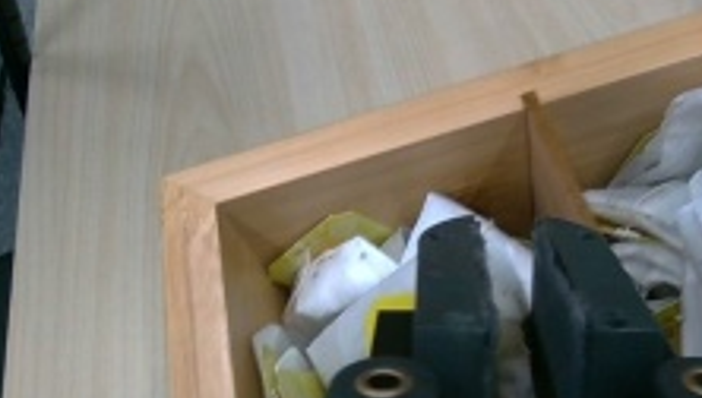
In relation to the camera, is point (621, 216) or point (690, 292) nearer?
point (690, 292)

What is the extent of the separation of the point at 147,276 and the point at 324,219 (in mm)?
102

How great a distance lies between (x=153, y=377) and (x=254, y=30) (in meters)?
0.14

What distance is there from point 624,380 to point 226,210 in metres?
0.10

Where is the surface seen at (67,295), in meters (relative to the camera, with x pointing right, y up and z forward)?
(-0.092, -0.032, 0.239)

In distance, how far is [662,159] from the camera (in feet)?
0.46

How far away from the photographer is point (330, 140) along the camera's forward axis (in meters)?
0.15

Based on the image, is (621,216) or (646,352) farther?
(621,216)

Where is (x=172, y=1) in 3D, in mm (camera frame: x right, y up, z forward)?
(-75, 84, 311)

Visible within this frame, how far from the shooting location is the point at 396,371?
71mm

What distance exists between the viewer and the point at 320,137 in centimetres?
14.7

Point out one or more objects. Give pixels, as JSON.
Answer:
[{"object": "tea bag", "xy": [494, 263]}]

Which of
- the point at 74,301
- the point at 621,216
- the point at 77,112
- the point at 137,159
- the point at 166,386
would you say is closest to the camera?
the point at 621,216

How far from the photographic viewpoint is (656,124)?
0.479 ft

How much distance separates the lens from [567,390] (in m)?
0.07

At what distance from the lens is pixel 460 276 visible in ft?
0.28

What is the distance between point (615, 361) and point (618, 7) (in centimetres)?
20.8

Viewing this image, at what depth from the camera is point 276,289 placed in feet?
0.55
